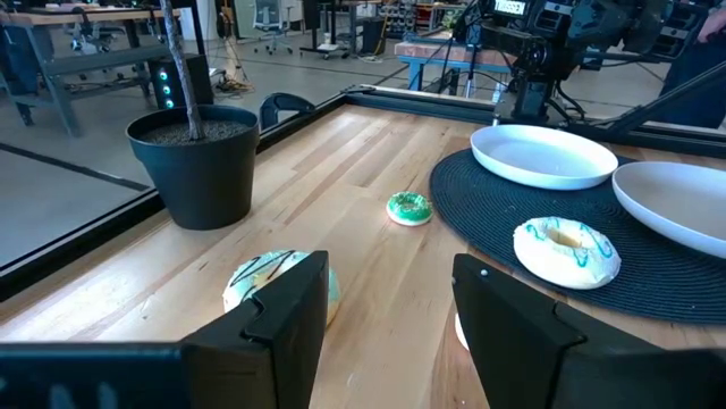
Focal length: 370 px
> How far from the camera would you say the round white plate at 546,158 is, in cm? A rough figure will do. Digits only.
55
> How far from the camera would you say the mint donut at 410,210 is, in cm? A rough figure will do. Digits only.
39
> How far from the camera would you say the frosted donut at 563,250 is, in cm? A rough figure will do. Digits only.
31
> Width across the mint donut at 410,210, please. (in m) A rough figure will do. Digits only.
0.05
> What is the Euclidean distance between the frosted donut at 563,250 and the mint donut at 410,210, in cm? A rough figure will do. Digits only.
15
